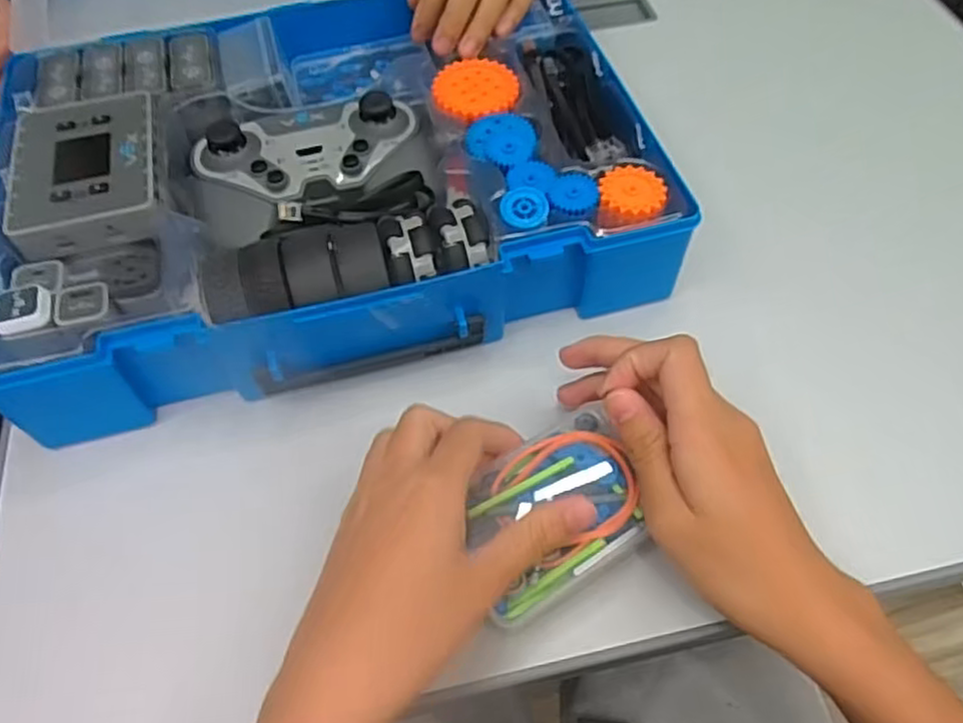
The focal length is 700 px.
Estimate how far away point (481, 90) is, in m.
0.420
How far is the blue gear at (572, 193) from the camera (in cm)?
36.9
